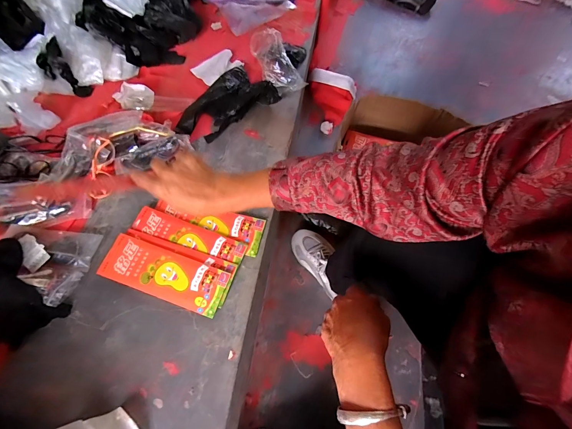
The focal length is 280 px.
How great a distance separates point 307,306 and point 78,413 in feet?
1.587

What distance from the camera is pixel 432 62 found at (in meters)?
1.321

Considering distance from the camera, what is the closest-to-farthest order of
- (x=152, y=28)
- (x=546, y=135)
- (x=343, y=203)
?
(x=546, y=135) → (x=343, y=203) → (x=152, y=28)

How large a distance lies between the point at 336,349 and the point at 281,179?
204mm

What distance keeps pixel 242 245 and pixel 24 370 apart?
42.7 centimetres

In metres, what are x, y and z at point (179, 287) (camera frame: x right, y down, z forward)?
(-0.206, 0.141, 0.547)

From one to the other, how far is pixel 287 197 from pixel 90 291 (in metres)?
0.459

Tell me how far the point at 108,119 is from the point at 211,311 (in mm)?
492

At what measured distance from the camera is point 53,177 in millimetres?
619

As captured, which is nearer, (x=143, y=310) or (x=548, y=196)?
(x=548, y=196)

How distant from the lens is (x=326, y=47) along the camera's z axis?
121.3cm

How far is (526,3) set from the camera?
1700 mm

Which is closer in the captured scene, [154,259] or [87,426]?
[87,426]

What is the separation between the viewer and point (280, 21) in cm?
102.8

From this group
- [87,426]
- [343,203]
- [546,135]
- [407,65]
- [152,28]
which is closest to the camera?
[546,135]

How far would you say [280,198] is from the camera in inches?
14.53

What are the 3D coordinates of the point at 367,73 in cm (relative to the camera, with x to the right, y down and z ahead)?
(36.0, -62.6, 125.9)

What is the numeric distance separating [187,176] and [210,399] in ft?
1.233

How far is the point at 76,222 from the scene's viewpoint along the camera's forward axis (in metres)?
0.613

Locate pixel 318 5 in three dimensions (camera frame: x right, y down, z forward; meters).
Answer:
(0.123, -0.790, 1.074)

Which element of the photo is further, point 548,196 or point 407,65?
point 407,65

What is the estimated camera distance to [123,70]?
2.728 feet

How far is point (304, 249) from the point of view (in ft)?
2.454
